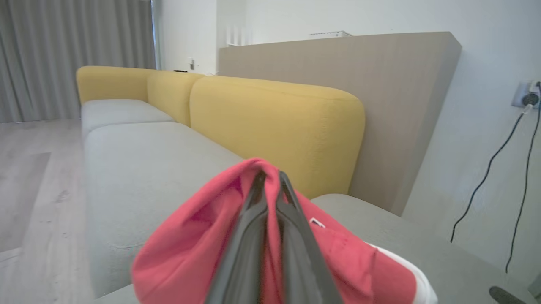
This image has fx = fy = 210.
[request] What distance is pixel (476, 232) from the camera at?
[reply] Depth: 32.6 in.
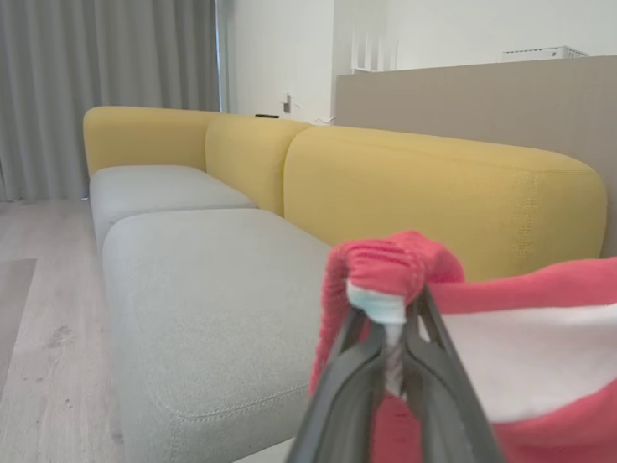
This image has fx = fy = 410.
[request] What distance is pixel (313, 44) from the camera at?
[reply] Depth: 78.5 in.
